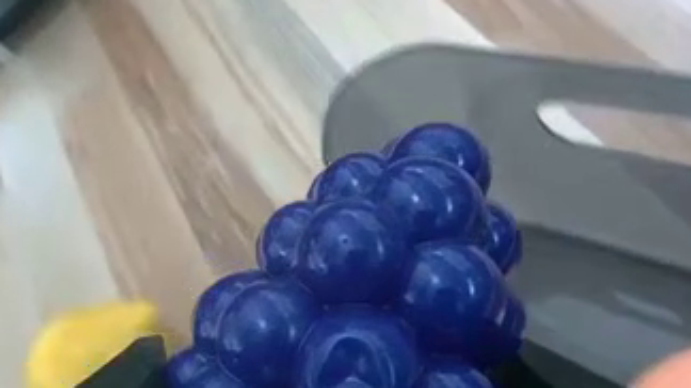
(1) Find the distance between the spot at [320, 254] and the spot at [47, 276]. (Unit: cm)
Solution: They're about 26.1 centimeters apart.
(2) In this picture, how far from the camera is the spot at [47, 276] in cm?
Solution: Estimated at 30.9 centimeters.
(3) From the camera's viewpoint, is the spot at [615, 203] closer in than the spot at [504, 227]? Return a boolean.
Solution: false
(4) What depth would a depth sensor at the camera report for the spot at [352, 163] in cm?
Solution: I'd estimate 10.4 centimeters.
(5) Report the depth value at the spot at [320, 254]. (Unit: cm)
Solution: Depth: 8.8 centimeters.
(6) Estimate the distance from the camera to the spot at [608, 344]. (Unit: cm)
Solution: Around 19.3 centimeters.
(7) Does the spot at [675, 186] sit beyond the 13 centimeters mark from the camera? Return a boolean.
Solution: true
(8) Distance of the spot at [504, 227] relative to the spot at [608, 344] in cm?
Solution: About 10.7 centimeters.
